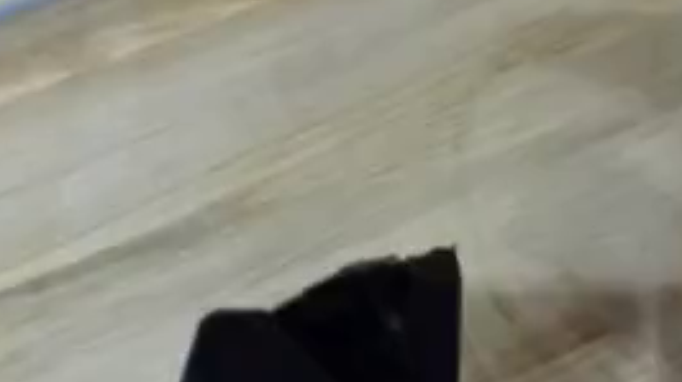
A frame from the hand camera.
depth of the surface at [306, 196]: 477mm
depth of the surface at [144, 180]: 489mm
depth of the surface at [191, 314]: 472mm
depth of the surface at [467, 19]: 487mm
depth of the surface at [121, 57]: 505mm
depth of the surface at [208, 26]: 503mm
